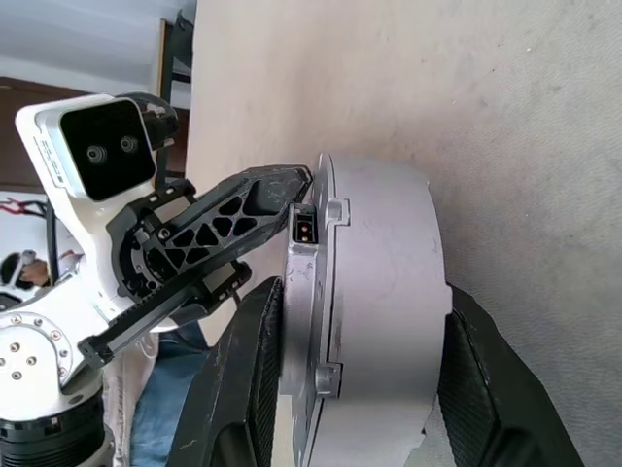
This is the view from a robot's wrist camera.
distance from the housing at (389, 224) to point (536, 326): 5 cm
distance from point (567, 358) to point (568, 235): 3 cm
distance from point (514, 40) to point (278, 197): 9 cm
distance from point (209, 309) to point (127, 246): 4 cm
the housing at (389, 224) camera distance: 8 cm
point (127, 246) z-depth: 16 cm
